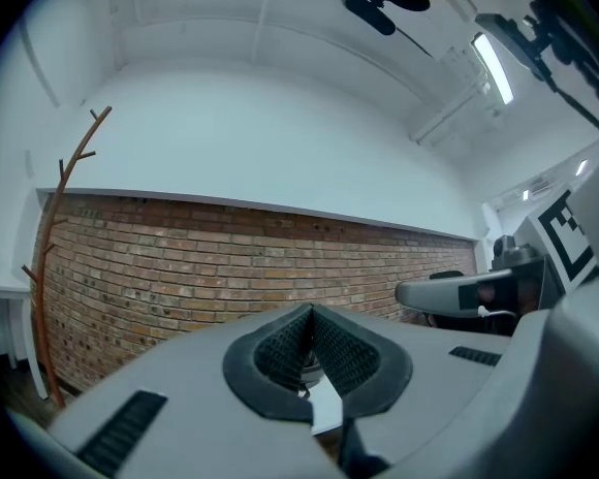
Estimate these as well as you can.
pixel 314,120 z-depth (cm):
106.5
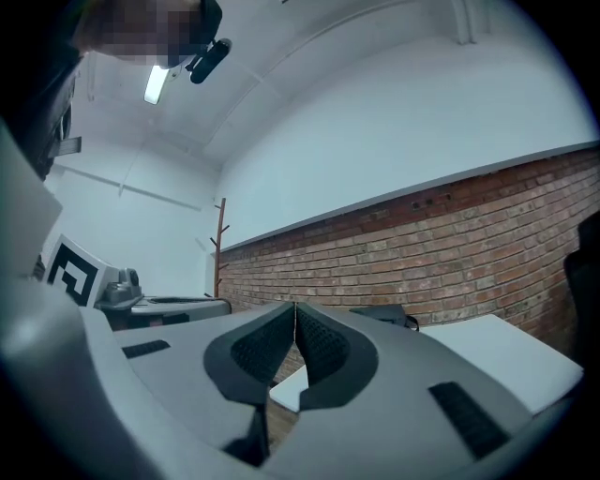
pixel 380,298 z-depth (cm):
67.2
